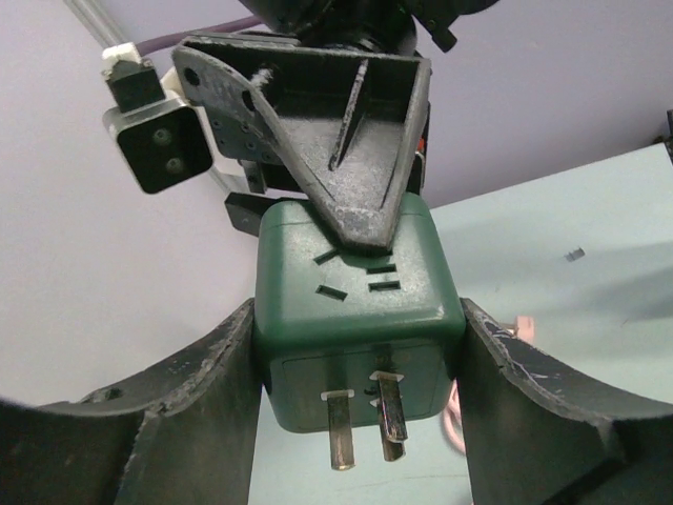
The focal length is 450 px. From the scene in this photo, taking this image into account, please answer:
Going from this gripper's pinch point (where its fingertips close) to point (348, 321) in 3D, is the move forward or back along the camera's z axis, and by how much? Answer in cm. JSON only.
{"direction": "back", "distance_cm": 3.5}

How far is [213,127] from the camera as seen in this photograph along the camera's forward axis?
0.701ft

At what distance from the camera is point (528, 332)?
416mm

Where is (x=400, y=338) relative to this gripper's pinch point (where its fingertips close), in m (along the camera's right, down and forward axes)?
(0.007, 0.004, -0.035)

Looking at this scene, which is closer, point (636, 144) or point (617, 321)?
point (617, 321)

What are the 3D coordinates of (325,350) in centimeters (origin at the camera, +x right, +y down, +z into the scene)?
(-0.2, 2.5, 11.4)

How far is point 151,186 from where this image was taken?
24.4 cm

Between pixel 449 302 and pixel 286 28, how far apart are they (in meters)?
0.187

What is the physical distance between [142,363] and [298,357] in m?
0.648

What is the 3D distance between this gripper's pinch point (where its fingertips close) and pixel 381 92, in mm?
81

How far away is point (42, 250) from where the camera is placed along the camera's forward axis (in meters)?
0.613

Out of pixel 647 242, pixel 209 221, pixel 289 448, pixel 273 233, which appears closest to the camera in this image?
pixel 273 233

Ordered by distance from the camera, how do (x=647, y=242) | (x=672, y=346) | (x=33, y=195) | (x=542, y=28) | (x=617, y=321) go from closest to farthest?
1. (x=672, y=346)
2. (x=617, y=321)
3. (x=647, y=242)
4. (x=542, y=28)
5. (x=33, y=195)

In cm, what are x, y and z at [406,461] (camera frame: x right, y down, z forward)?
(6.7, 19.9, 42.4)

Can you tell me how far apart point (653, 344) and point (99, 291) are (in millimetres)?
674

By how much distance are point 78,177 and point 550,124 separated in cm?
68.5

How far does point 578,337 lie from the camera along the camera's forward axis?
1.365ft

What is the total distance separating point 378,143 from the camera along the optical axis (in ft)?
0.507

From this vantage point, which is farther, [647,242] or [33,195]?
[33,195]

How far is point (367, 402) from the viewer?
0.420 ft

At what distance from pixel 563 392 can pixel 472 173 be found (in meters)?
0.701

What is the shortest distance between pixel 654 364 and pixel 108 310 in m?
0.664

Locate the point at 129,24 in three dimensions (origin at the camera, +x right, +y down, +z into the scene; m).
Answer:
(-0.324, -0.360, 0.737)

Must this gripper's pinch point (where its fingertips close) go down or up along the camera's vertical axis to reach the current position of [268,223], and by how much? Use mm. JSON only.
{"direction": "up", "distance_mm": 27}

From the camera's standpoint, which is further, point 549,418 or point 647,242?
point 647,242

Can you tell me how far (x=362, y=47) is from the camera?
0.213 m

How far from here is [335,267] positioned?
12.6cm
